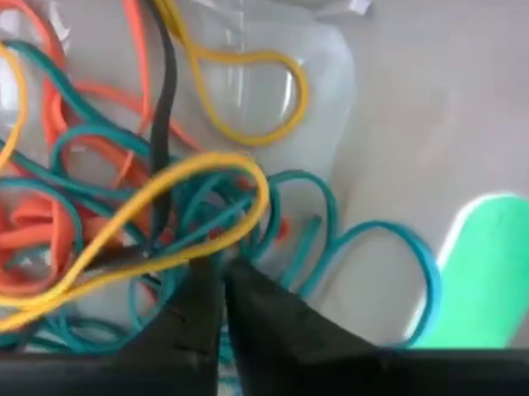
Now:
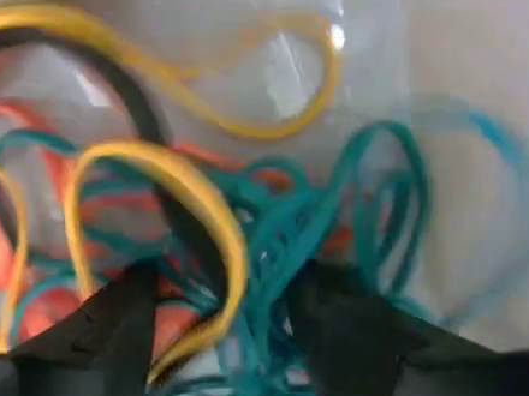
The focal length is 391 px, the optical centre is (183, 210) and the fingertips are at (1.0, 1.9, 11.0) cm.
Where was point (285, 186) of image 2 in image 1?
[244, 187]
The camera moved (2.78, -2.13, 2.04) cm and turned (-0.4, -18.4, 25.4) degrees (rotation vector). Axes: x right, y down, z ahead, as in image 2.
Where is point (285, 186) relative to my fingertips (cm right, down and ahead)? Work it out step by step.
Match in image 1: (244, 187)
Lens distortion: small
Corrected for the turn = (244, 187) rotated by (0.4, 18.4, -25.4) degrees = (361, 126)
Disparity in x = 361 - 285 = 76 px
Pixels from centre = 361 - 183 = 178 px
Depth = (focal length × move right - pixels from centre × move ahead) / disparity = (391 × 2.78 - 178 × 2.04) / 76 = (1086.98 - 363.12) / 76 = 723.86 / 76 = 9.5 cm
Right of the camera = (x - centre x) × depth / focal length = (285 - 183) × 9.5 / 391 = 2.5 cm
Down from the camera = (y - centre y) × depth / focal length = (186 - 210) × 9.5 / 391 = -0.6 cm
Offset = (right, down, depth) - fingertips = (2.5, -0.6, 9.5) - (1.0, 1.9, 11.0) = (1.5, -2.5, -1.5) cm
Between the fingers? no
